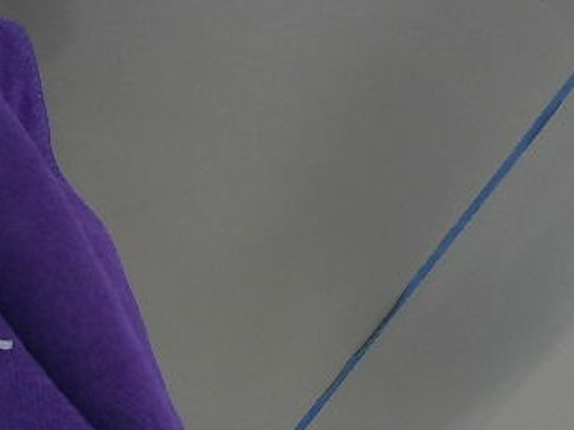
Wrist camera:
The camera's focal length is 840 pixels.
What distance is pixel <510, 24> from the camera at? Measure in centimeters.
52.1 centimeters
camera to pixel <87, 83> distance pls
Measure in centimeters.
38.9 centimeters
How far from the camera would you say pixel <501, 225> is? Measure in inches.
24.1 inches
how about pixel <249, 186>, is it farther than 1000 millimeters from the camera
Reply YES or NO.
NO
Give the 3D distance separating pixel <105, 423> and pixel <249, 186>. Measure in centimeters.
29.2 centimeters
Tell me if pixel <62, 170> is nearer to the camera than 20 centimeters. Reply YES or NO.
NO
